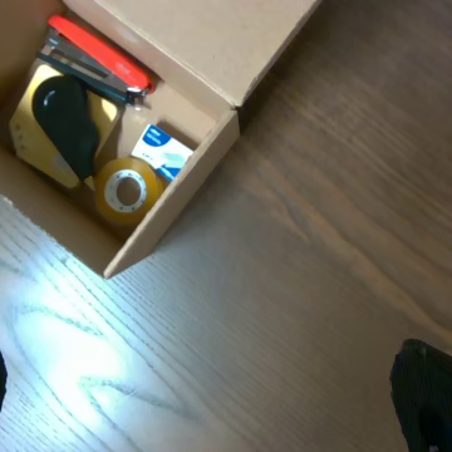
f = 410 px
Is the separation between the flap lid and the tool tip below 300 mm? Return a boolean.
true
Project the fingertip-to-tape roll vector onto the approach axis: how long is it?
250 mm
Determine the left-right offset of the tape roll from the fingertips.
left 53 mm
